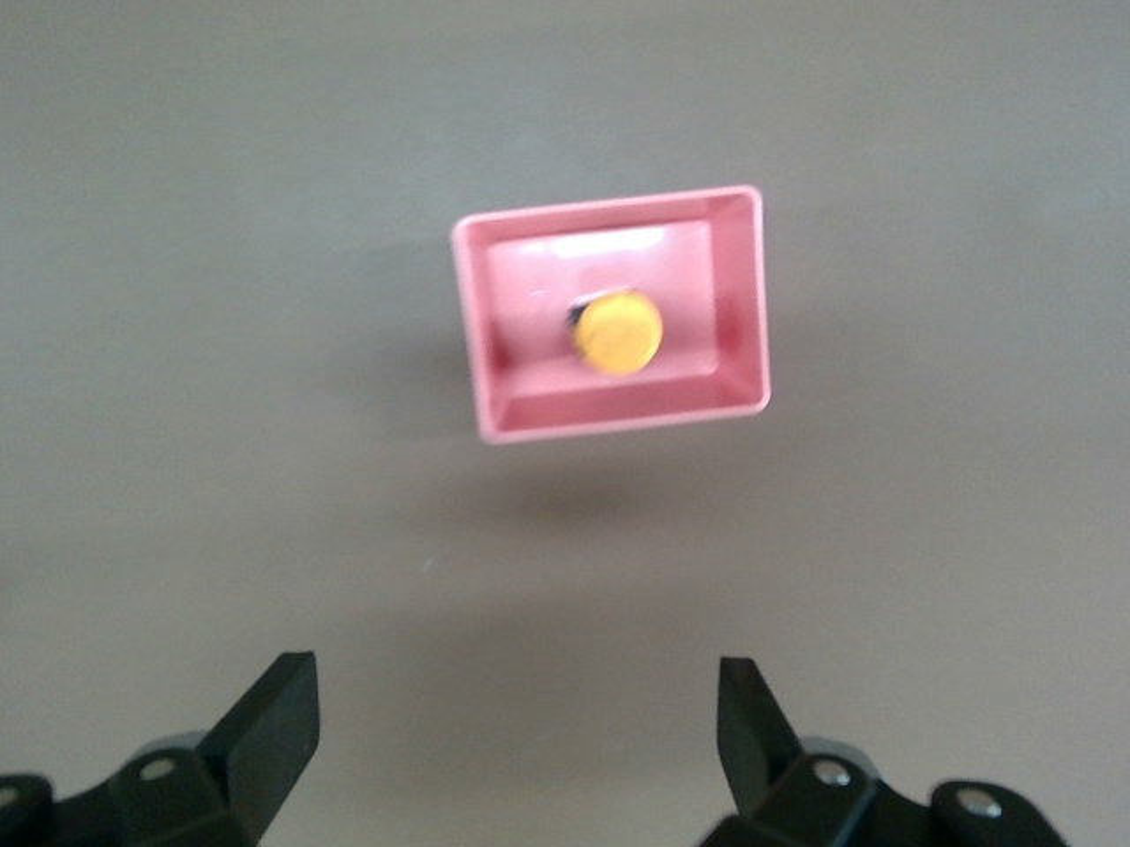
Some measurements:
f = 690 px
Planning a pinch grasp: is the yellow button narrower than the 9 cm finger gap?
yes
